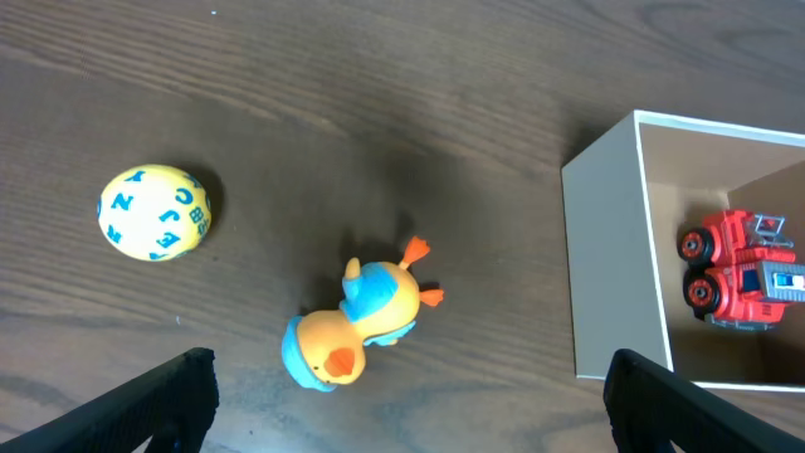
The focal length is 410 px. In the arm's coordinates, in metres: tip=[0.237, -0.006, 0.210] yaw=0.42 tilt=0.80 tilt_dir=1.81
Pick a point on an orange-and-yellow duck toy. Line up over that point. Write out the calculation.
Orange-and-yellow duck toy: at (328, 335)
Spot straight below the gripper: (353, 367)
Error right in the picture ≈ -0.018 m
Error up in the picture ≈ 0.019 m
Picture right, in the arm's axes = (cos(yaw), sin(yaw)) = (cos(0.42), sin(0.42)) = (0.913, 0.408)
Picture up, in the arm's axes = (-sin(yaw), cos(yaw)) = (-0.408, 0.913)
Move = error right × picture right + error up × picture up = -0.018 × (0.913, 0.408) + 0.019 × (-0.408, 0.913) = (-0.024, 0.010) m
New position = tip + move = (0.237, -0.006) + (-0.024, 0.010) = (0.213, 0.004) m
Length of the move = √((-0.024)² + 0.010²) = 0.026 m
Already lined up (within 0.02 m)? 0.026 ≥ 0.02, so no
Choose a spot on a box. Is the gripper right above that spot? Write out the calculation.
Box: at (672, 169)
Spot straight below the gripper: (353, 367)
Error right in the picture ≈ 0.276 m
Error up in the picture ≈ 0.170 m
Picture right, in the arm's axes = (cos(yaw), sin(yaw)) = (cos(0.42), sin(0.42)) = (0.913, 0.408)
Picture up, in the arm's axes = (-sin(yaw), cos(yaw)) = (-0.408, 0.913)
Move = error right × picture right + error up × picture up = 0.276 × (0.913, 0.408) + 0.170 × (-0.408, 0.913) = (0.183, 0.268) m
New position = tip + move = (0.237, -0.006) + (0.183, 0.268) = (0.420, 0.262) m
Length of the move = √(0.183² + 0.268²) = 0.325 m
Lined up (within 0.02 m)? 0.325 ≥ 0.02, so no
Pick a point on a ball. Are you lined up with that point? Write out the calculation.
Ball: at (155, 218)
Spot straight below the gripper: (353, 367)
Error right in the picture ≈ -0.128 m
Error up in the picture ≈ 0.086 m
Picture right, in the arm's axes = (cos(yaw), sin(yaw)) = (cos(0.42), sin(0.42)) = (0.913, 0.408)
Picture up, in the arm's axes = (-sin(yaw), cos(yaw)) = (-0.408, 0.913)
Move = error right × picture right + error up × picture up = -0.128 × (0.913, 0.408) + 0.086 × (-0.408, 0.913) = (-0.152, 0.026) m
New position = tip + move = (0.237, -0.006) + (-0.152, 0.026) = (0.085, 0.020) m
Length of the move = √((-0.152)² + 0.026²) = 0.154 m
Lined up (within 0.02 m)? 0.154 ≥ 0.02, so no
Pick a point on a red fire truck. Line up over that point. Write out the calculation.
Red fire truck: at (745, 278)
Spot straight below the gripper: (353, 367)
Error right in the picture ≈ 0.306 m
Error up in the picture ≈ 0.068 m
Picture right, in the arm's axes = (cos(yaw), sin(yaw)) = (cos(0.42), sin(0.42)) = (0.913, 0.408)
Picture up, in the arm's axes = (-sin(yaw), cos(yaw)) = (-0.408, 0.913)
Move = error right × picture right + error up × picture up = 0.306 × (0.913, 0.408) + 0.068 × (-0.408, 0.913) = (0.252, 0.187) m
New position = tip + move = (0.237, -0.006) + (0.252, 0.187) = (0.489, 0.181) m
Length of the move = √(0.252² + 0.187²) = 0.314 m
Already lined up (within 0.02 m)? 0.314 ≥ 0.02, so no
